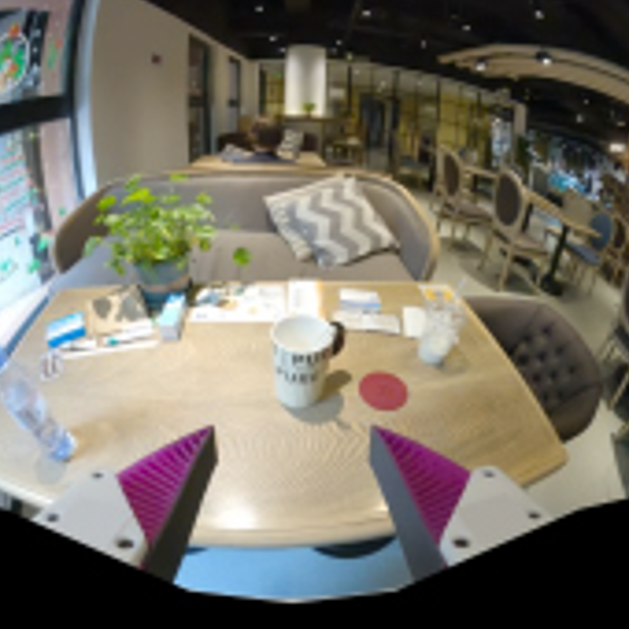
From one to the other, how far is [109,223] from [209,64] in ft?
14.628

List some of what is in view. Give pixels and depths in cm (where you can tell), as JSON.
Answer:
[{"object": "mug", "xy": [308, 357], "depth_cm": 43.9}, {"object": "clear bottle", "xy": [35, 416]}, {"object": "table", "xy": [268, 471], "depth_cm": 41.5}]

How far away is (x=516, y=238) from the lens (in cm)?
218.9

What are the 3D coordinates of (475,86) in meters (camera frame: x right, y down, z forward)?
(3.224, -4.360, 4.441)

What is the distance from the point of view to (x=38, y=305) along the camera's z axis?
1.191m

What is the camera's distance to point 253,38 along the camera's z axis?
13.648 feet

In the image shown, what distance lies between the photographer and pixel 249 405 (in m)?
0.510

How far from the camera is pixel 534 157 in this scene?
4.618 m

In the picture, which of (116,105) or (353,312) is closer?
(353,312)

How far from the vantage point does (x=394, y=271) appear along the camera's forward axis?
1367mm

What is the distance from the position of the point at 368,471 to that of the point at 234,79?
6.192 metres

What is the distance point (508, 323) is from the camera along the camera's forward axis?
0.975m

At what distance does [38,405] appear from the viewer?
30.7cm

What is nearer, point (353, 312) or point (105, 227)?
point (353, 312)

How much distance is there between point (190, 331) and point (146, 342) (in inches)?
3.92

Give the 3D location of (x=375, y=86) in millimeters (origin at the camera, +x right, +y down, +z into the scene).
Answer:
(1238, -4304, 4939)

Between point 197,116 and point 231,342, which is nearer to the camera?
point 231,342

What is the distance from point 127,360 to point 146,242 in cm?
24.9
